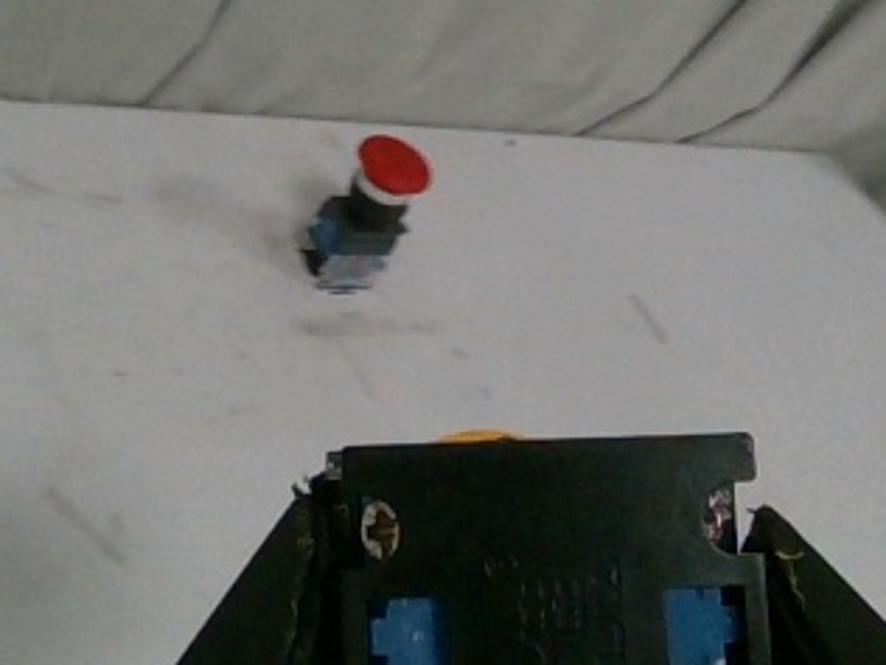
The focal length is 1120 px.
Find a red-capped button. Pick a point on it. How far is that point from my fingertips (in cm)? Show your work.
Where the fingertips would meet: at (520, 501), depth: about 10.2 cm
Red-capped button: at (393, 166), depth: about 53.2 cm
Ahead = object depth - fingertip depth = 53.2 - 10.2 = 43.0 cm
Right of the fingertips: about -2.2 cm
Down from the fingertips: about -6.8 cm
Straight-line distance = sqrt(ahead^2 + right^2 + down^2) = sqrt(43.0^2 + (-2.2)^2 + (-6.8)^2) = 43.6 cm
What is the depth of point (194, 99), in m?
0.60
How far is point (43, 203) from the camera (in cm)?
51.0
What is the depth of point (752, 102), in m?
0.82
